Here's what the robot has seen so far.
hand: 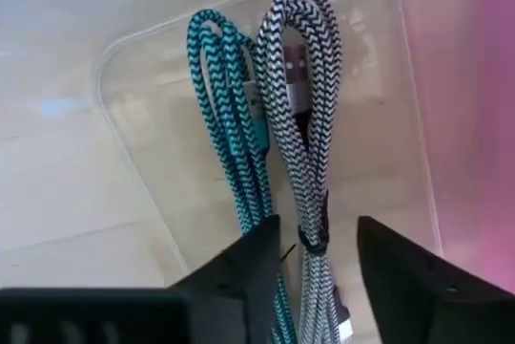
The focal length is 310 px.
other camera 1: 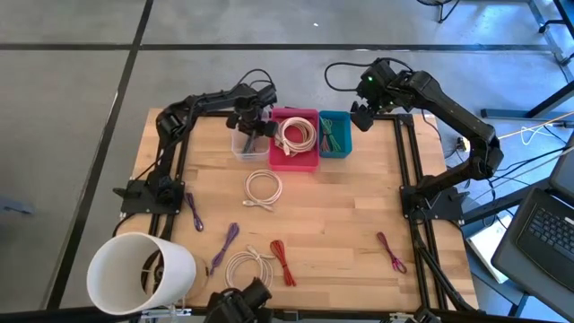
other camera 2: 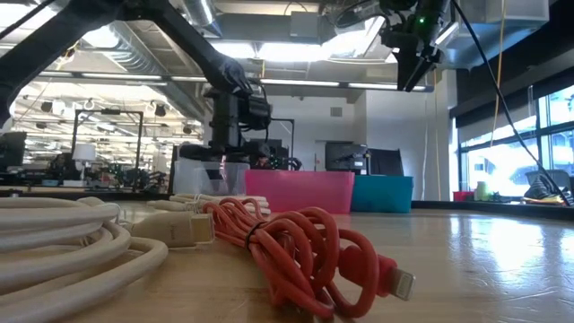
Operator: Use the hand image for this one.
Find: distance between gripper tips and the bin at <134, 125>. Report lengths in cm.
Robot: 8.0 cm
